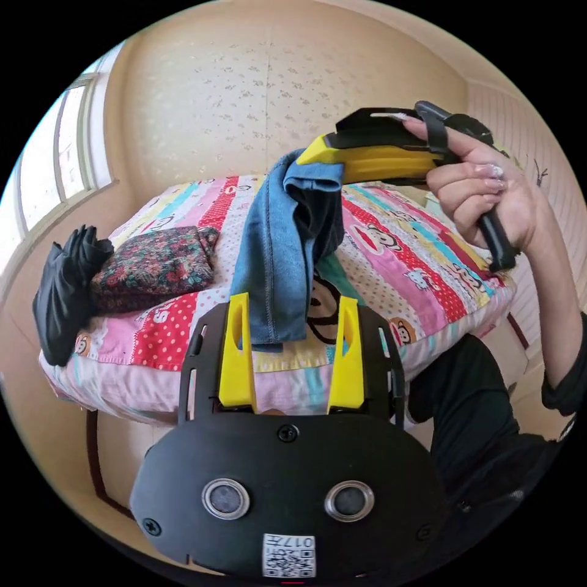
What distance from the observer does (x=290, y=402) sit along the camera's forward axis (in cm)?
21.6

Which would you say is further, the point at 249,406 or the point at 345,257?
the point at 345,257

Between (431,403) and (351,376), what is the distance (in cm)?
54.3

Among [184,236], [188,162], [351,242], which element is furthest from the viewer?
[188,162]

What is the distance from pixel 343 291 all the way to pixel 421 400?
1.485ft

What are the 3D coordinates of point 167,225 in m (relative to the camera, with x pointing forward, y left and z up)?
(0.521, 0.490, 0.285)

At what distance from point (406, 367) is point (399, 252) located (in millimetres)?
357

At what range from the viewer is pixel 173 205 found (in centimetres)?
72.3

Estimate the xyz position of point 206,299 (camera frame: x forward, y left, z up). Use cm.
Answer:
(27.9, 15.5, -0.1)

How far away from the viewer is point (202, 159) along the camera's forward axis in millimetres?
976

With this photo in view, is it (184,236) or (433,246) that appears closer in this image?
(184,236)

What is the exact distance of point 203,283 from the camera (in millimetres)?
303

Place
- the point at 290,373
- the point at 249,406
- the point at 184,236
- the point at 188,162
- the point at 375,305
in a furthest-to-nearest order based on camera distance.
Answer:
1. the point at 188,162
2. the point at 184,236
3. the point at 375,305
4. the point at 290,373
5. the point at 249,406

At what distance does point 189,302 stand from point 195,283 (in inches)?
1.68

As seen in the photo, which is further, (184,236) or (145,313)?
(184,236)

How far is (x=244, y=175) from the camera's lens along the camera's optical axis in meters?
1.172

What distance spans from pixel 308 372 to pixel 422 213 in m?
1.230

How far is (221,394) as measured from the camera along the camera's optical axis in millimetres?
61

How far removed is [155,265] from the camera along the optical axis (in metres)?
0.271

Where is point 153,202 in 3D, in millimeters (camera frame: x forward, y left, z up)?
(780, 919, 627)

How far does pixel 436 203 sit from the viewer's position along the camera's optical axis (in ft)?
4.593

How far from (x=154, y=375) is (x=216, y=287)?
0.194 m

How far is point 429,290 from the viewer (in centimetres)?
34.0
